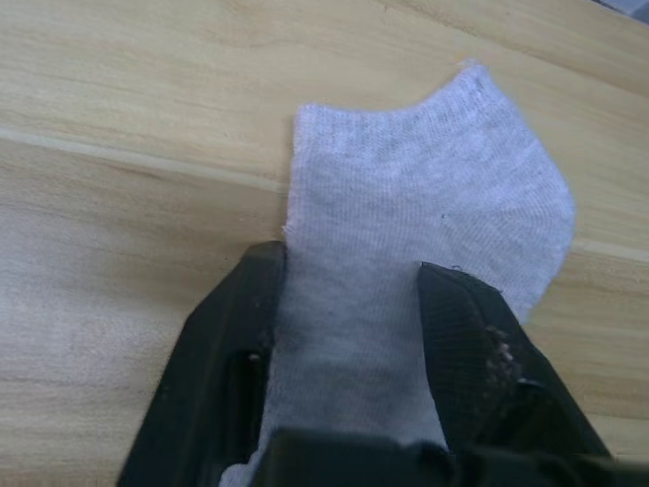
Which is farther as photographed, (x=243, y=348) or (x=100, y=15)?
(x=100, y=15)

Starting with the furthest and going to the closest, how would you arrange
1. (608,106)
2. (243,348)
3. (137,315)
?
(608,106), (137,315), (243,348)

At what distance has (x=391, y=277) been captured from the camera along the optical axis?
9.8 centimetres

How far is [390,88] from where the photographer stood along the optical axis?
0.119 metres

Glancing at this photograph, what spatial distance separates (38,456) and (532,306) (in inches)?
5.20

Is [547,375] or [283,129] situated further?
[283,129]

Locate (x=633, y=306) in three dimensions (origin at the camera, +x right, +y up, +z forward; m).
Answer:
(0.105, -0.022, 0.130)

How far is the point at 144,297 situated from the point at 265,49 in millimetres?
77

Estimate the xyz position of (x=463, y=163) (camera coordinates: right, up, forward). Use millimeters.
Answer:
(41, 22, 114)

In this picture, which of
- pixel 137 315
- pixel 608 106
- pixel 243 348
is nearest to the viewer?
pixel 243 348

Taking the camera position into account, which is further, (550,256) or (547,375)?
(550,256)

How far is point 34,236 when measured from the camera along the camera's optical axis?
0.297 feet

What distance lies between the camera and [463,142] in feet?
0.381

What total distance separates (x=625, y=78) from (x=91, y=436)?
0.683 feet

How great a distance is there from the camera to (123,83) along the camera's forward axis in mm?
101

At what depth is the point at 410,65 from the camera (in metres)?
0.122

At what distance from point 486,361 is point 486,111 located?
86 mm

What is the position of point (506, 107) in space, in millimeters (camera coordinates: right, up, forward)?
(59, 43, 125)

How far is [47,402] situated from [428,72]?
0.442 ft

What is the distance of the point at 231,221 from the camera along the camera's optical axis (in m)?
0.102

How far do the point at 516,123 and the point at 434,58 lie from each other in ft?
0.109

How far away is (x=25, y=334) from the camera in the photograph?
8.7 centimetres

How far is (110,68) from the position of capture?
10.0 centimetres
